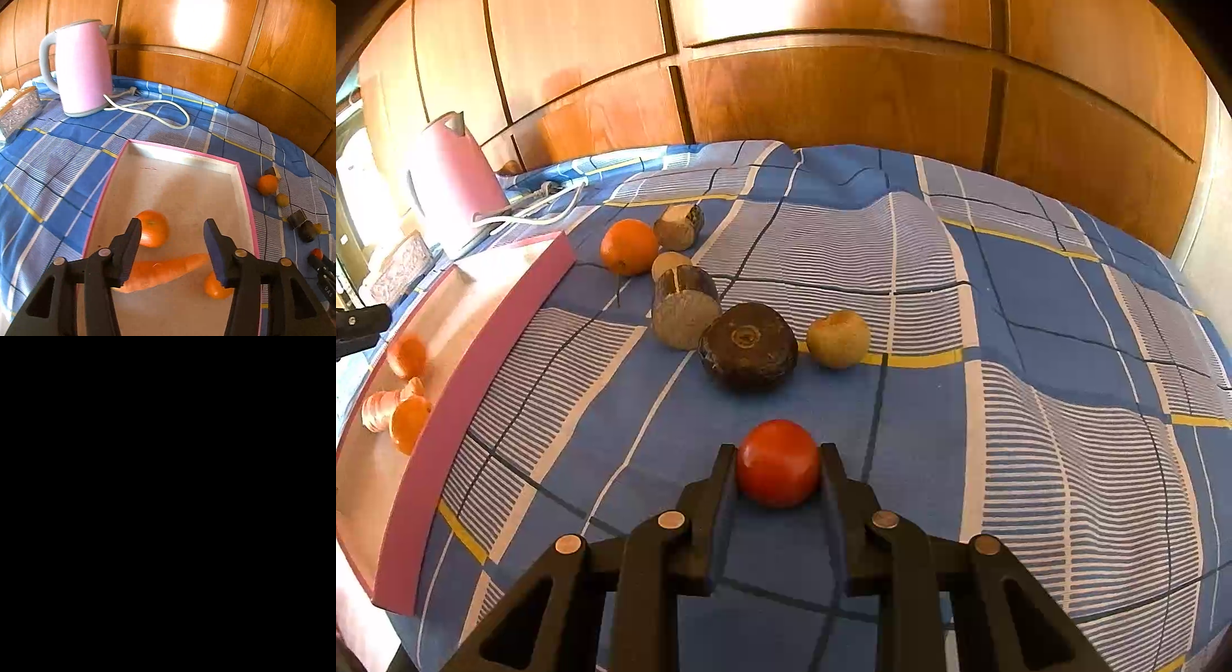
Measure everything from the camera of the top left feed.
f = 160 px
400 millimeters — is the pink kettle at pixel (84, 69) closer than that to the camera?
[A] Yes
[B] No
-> A
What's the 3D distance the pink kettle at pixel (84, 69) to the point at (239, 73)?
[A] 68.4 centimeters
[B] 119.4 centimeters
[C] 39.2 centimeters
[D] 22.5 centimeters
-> C
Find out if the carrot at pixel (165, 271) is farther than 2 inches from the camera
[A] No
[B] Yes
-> B
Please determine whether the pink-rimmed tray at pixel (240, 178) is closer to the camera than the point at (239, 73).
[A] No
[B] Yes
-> B
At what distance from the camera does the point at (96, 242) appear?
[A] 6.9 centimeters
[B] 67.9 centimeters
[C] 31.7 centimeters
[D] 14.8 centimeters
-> D
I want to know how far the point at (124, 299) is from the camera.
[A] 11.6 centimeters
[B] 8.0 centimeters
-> A
